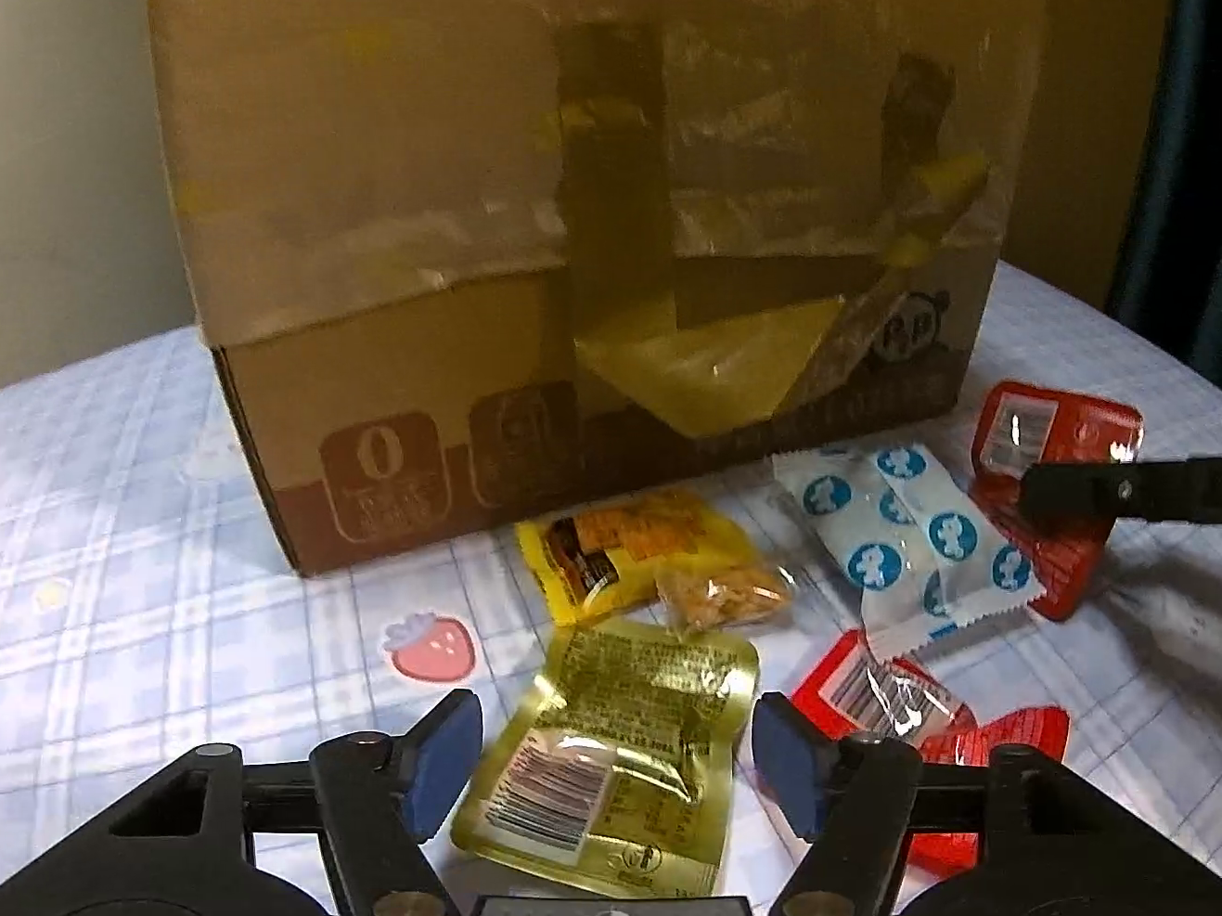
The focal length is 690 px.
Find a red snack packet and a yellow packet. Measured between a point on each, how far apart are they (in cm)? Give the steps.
Red snack packet: at (1027, 425), depth: about 22.0 cm
Yellow packet: at (605, 786), depth: about 15.6 cm
Offset in the image plane: about 18.3 cm
Depth offset = 22.0 - 15.6 = 6.4 cm
Straight-line distance = sqrt(offset in the image plane^2 + depth offset^2) = sqrt(18.3^2 + 6.4^2) = 19.4 cm
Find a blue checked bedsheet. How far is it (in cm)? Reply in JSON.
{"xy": [95, 606], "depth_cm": 20.5}
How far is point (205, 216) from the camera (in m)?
0.134
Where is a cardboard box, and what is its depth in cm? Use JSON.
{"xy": [543, 212], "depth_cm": 17.0}
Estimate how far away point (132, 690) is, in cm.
18.1
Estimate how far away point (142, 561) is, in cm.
22.4
